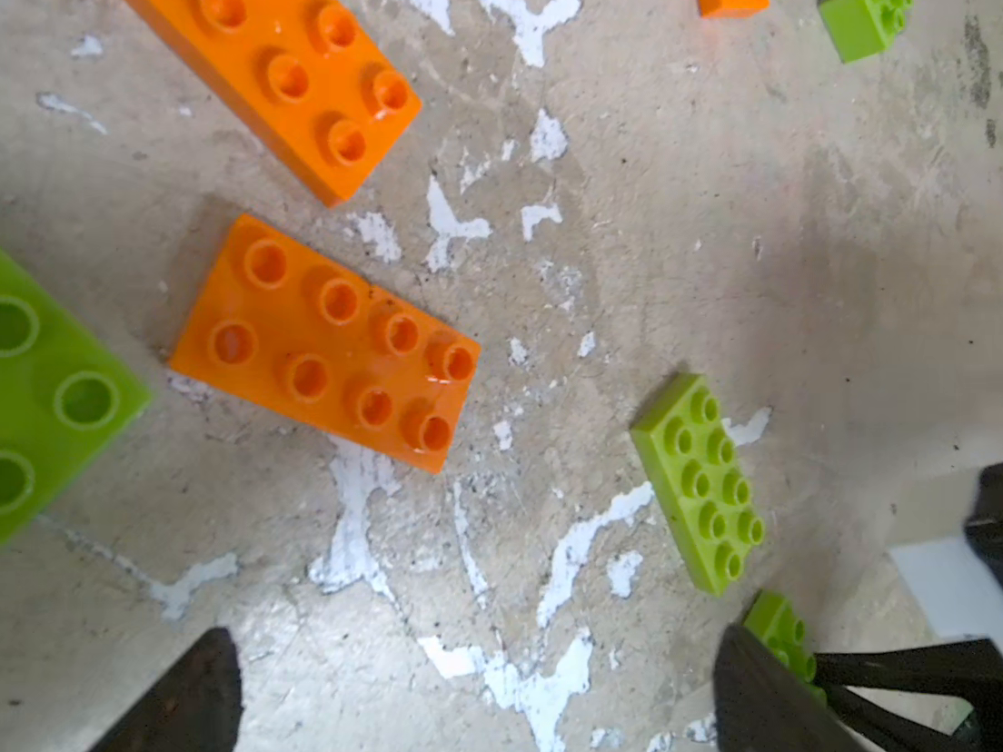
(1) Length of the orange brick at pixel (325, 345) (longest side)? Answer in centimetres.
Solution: The span of the orange brick at pixel (325, 345) along its longest direction is 6.3 cm.
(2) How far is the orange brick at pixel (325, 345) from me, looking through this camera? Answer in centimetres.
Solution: From the lens, the orange brick at pixel (325, 345) is about 12.9 cm away.
